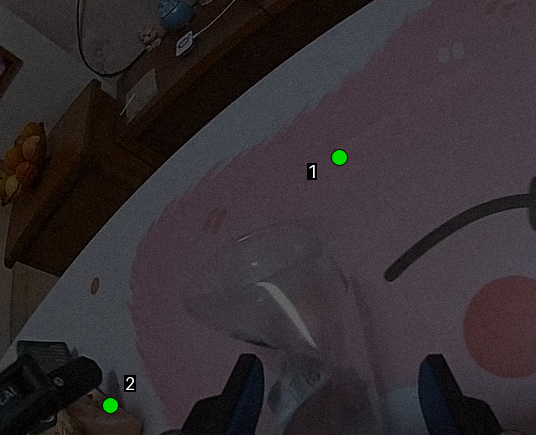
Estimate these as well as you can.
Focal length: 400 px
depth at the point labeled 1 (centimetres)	17.3
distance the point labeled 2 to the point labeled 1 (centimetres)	16.8
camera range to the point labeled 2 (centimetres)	18.1
